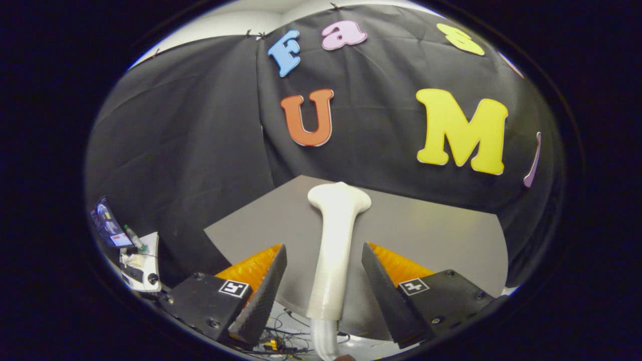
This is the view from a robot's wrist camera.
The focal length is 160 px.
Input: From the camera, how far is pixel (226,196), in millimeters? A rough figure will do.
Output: About 720 mm
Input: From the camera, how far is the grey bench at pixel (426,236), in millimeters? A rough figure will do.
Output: About 172 mm
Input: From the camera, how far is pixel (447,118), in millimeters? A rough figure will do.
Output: About 388 mm
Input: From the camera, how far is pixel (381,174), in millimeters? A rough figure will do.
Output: About 637 mm
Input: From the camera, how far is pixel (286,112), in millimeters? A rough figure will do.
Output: About 707 mm
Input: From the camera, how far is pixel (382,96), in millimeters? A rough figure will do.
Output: About 477 mm
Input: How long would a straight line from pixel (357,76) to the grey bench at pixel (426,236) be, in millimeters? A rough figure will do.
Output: About 619 mm
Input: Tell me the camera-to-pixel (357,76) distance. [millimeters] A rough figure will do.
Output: About 476 mm
